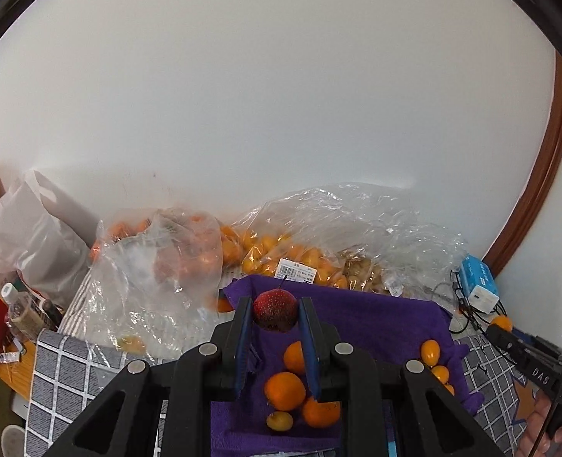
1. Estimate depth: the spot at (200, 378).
5.8 centimeters or so.
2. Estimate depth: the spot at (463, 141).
34.5 centimeters or so.
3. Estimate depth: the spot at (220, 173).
36.4 centimeters or so.
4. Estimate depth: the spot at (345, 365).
6.6 centimeters or so.
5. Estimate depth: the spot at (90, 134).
29.1 centimeters or so.
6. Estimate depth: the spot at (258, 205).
39.7 centimeters or so.
